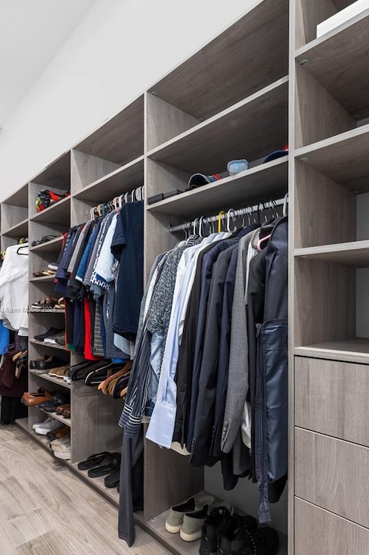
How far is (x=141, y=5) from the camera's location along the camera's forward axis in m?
2.48

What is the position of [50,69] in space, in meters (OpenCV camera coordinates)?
(-1.30, -2.00, 3.71)

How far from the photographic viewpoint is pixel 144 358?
1.43m

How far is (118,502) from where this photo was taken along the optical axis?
70.8 inches

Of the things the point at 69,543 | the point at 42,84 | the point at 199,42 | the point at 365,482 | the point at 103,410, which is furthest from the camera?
the point at 42,84

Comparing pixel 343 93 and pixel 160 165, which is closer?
pixel 343 93

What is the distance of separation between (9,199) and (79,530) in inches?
116

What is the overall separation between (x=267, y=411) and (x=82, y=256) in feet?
4.63

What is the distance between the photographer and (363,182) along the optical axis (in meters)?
1.23

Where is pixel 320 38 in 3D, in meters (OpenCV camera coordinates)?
(0.37, -0.64, 1.01)

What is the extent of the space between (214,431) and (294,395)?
301 millimetres

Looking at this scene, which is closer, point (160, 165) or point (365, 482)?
point (365, 482)

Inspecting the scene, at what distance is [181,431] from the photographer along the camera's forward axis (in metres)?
1.25

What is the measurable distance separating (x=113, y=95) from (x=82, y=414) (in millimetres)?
2269

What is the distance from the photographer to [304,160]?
3.54 feet

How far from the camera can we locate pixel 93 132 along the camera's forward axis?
2.11 m

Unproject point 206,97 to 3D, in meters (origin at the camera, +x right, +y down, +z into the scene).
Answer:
(0.11, -0.84, 1.75)

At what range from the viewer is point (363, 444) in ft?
2.77

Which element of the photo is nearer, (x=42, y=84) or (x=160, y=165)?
(x=160, y=165)

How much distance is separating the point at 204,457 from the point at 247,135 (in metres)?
1.27

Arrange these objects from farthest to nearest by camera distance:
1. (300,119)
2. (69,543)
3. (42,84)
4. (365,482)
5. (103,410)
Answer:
(42,84)
(103,410)
(69,543)
(300,119)
(365,482)

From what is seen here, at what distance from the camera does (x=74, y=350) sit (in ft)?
7.27

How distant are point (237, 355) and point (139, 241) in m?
0.92
